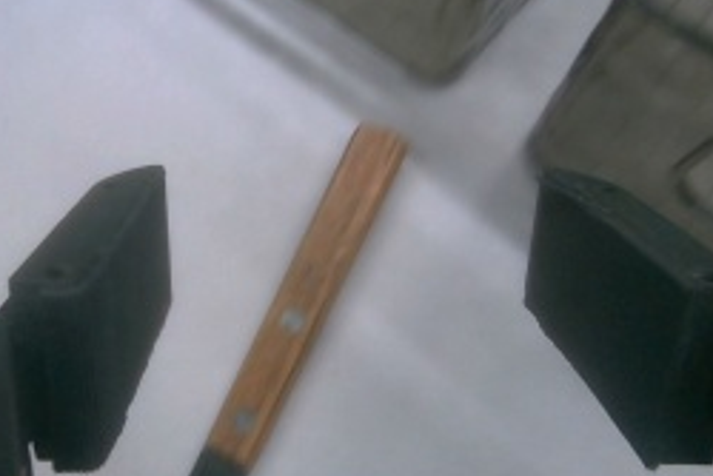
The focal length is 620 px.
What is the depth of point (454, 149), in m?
0.193
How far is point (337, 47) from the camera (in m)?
0.210
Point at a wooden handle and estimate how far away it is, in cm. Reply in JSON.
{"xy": [375, 152], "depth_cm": 18.1}
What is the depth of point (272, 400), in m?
0.158
